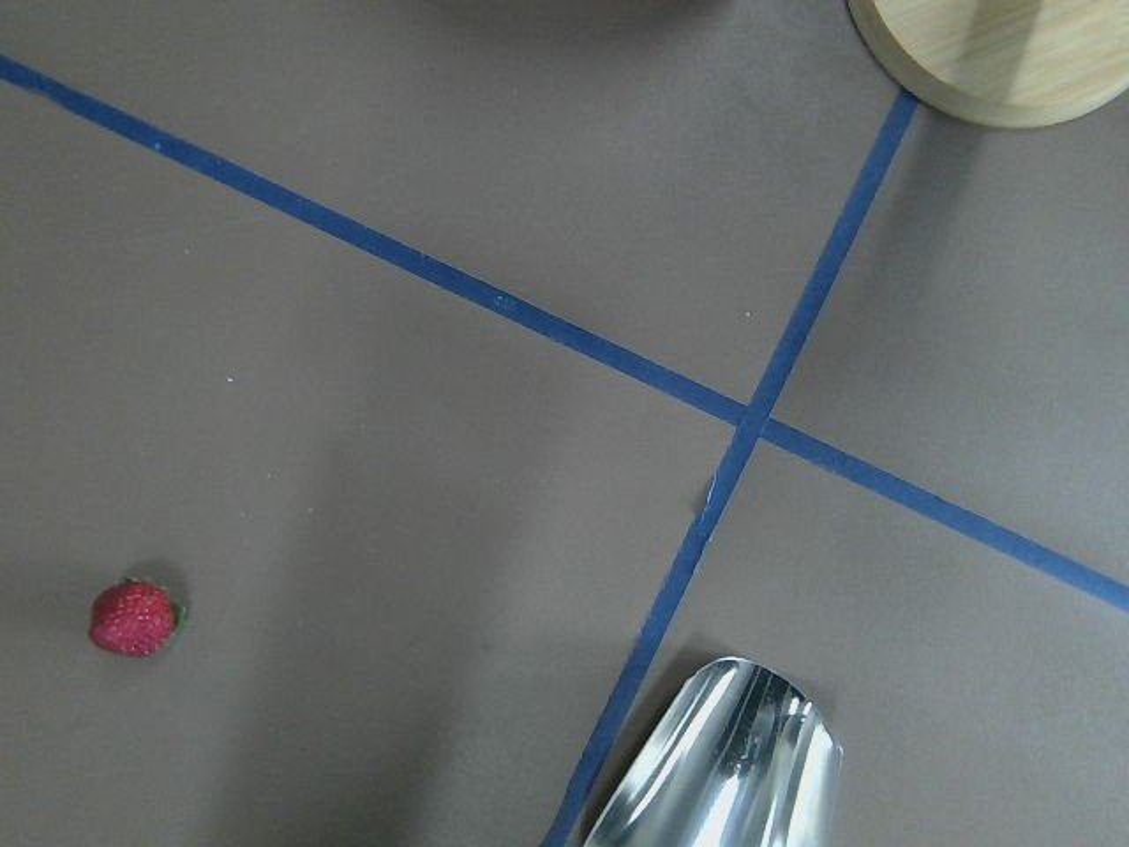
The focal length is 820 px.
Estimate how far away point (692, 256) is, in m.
0.35
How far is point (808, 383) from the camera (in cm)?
35.3
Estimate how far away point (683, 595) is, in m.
0.35
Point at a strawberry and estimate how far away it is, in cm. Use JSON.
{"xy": [134, 616], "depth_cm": 33.1}
